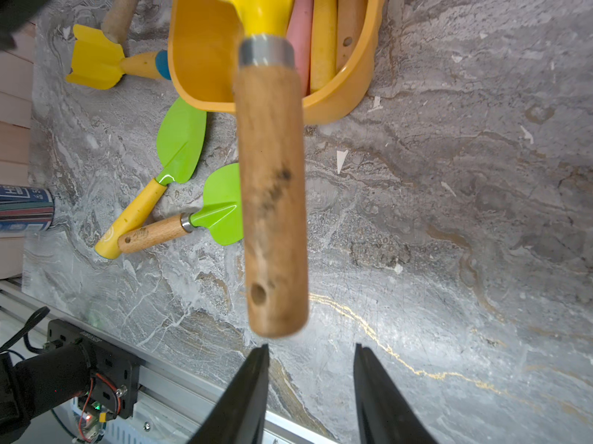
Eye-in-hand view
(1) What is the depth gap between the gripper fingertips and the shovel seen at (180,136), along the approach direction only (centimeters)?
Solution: 22.1 centimeters
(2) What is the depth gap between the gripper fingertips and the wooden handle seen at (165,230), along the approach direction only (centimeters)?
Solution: 16.4 centimeters
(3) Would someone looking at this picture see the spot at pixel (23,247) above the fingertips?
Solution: Yes
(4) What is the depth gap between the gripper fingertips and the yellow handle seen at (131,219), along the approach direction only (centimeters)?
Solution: 18.5 centimeters
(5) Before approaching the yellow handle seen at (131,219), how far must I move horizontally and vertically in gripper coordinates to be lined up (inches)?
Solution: 8.1 inches to the left, then 1.5 inches down
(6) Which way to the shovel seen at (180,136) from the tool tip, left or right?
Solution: Left
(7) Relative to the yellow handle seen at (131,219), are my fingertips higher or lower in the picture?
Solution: Lower
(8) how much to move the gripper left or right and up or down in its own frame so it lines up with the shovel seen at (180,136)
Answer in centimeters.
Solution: 14.9 centimeters to the left, then 4.1 centimeters up
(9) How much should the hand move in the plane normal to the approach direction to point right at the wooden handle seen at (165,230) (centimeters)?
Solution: 15.6 centimeters to the left, then 3.8 centimeters down
